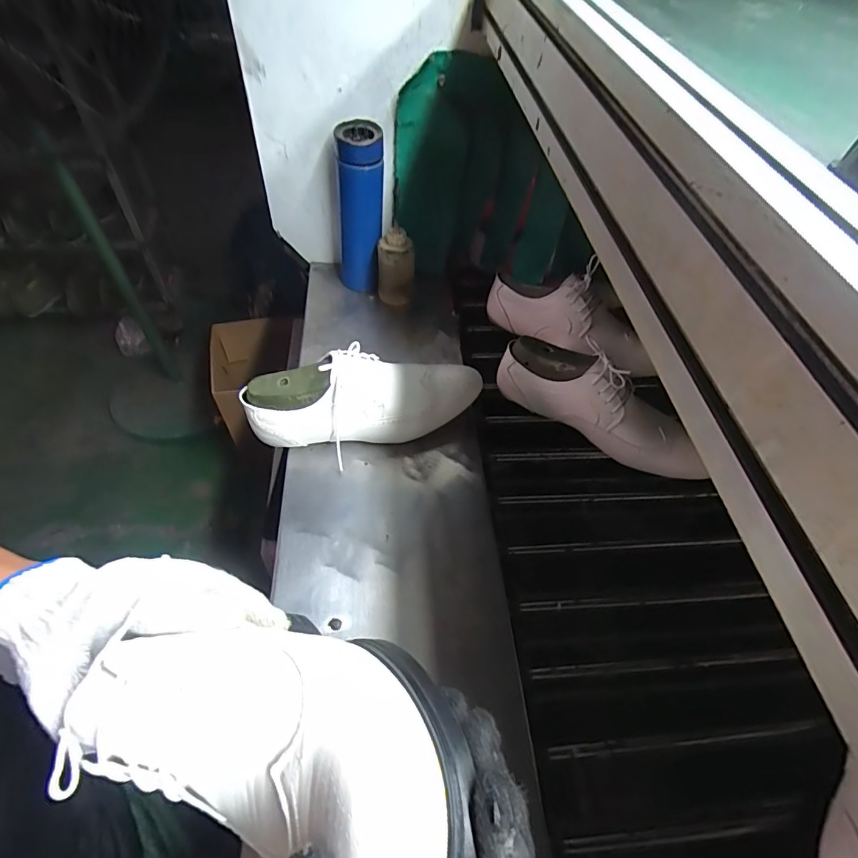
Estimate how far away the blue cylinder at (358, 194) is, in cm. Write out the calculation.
Opposite edges: (357, 118), (367, 293)
Actual span parallel to the image plane ≈ 25.6 cm
Span in pixels = sqrt((367 - 357)^2 + (293 - 118)^2) = 175 px
Focal length ≈ 460 px
Depth = focal length * actual span / span in pixels = 460 * 25.6 / 175 = 67.3 cm
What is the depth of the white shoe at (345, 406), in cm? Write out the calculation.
Opposite edges: (261, 440), (470, 366)
Actual span parallel to the image plane ≈ 26.1 cm
Span in pixels = sqrt((470 - 261)^2 + (440 - 366)^2) = 222 px
Depth = focal length * actual span / span in pixels = 460 * 26.1 / 222 = 54.1 cm
